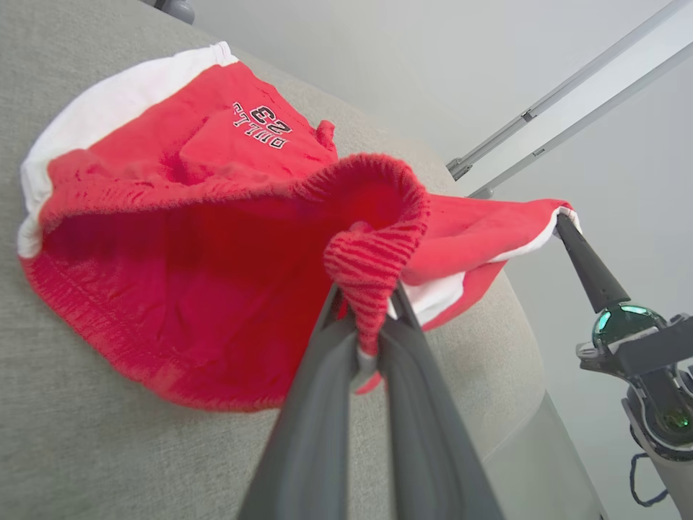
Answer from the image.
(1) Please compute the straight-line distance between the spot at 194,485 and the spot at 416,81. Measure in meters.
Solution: 0.903 meters
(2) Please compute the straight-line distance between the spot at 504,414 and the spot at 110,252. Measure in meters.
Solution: 0.379 meters
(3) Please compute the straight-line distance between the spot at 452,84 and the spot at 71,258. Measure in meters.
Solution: 0.941 meters
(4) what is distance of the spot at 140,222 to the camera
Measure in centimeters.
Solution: 17.6 centimeters
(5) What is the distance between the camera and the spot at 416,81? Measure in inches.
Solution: 33.3 inches
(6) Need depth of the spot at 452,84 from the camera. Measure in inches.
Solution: 34.8 inches
